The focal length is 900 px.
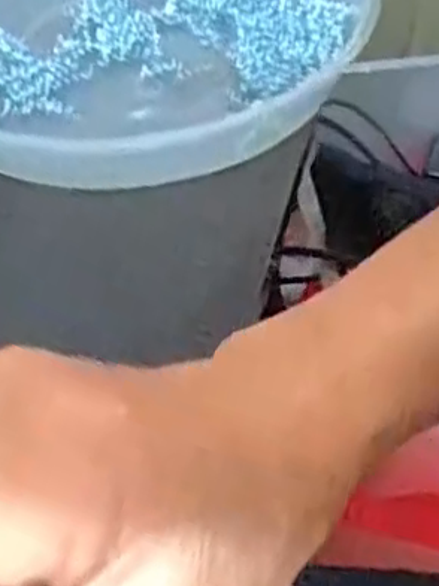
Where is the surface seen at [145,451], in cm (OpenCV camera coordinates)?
(-1.3, 2.7, 15.6)

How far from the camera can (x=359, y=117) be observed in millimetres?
662

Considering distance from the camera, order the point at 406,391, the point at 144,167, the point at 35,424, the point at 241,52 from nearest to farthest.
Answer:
the point at 35,424 < the point at 406,391 < the point at 144,167 < the point at 241,52

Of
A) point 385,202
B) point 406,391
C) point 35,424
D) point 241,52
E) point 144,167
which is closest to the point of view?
point 35,424

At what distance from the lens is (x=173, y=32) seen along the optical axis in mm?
441

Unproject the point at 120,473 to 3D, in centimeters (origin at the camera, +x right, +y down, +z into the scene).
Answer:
(-1.7, 3.0, 15.3)

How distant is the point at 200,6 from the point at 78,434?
13.52 inches

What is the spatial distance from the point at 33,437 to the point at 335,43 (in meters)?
0.310

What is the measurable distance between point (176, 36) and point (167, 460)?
31.9 cm

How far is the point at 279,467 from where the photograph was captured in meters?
0.177

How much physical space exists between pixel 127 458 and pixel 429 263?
0.125 meters

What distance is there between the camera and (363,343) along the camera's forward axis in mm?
212

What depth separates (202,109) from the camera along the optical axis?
0.405m

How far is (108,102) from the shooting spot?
41.1 centimetres

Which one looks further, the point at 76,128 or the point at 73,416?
the point at 76,128

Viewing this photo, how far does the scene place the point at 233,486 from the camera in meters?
0.167

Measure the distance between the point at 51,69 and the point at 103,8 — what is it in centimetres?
5.3

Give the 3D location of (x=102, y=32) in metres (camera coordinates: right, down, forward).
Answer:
(-0.057, -0.128, 0.436)

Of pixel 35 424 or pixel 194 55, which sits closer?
pixel 35 424

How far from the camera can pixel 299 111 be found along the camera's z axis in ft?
1.263

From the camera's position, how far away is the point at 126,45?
432mm

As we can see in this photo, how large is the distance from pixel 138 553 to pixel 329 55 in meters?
0.303
